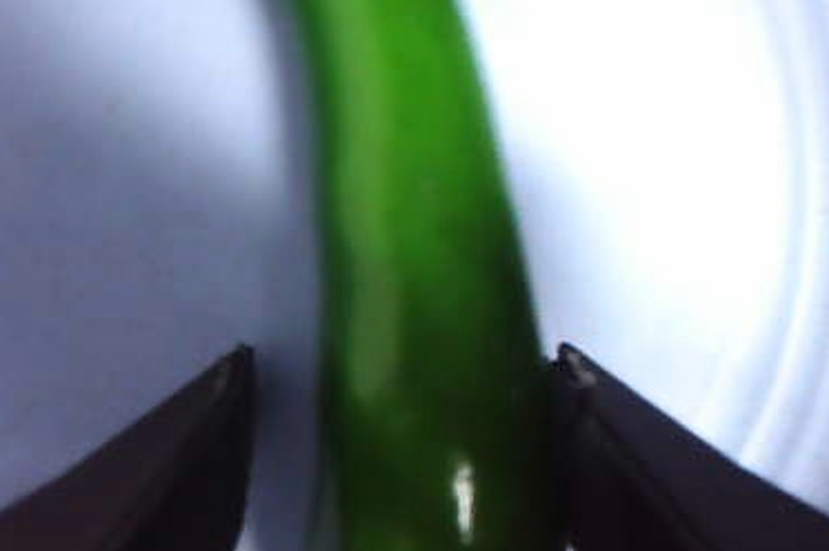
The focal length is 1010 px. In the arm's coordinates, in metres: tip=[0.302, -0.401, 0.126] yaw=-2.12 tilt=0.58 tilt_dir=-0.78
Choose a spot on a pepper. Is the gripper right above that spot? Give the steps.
Pepper: at (438, 547)
Going straight down, the gripper lands at: (402, 380)
Offset right in the picture ≈ 0.003 m
Offset up in the picture ≈ -0.020 m
Picture right, in the arm's axes = (cos(yaw), sin(yaw)) = (cos(-2.12), sin(-2.12)) = (-0.522, -0.853)
Picture up, in the arm's axes = (-sin(yaw), cos(yaw)) = (0.853, -0.522)
Move = offset right × picture right + offset up × picture up = 0.003 × (-0.522, -0.853) + (-0.020) × (0.853, -0.522) = (-0.019, 0.008) m
Goal = tip + move = (0.302, -0.401) + (-0.019, 0.008) = (0.283, -0.393) m
Distance to move = √((-0.019)² + 0.008²) = 0.021 m
Lined up (within 0.02 m)? 0.021 ≥ 0.02, so no
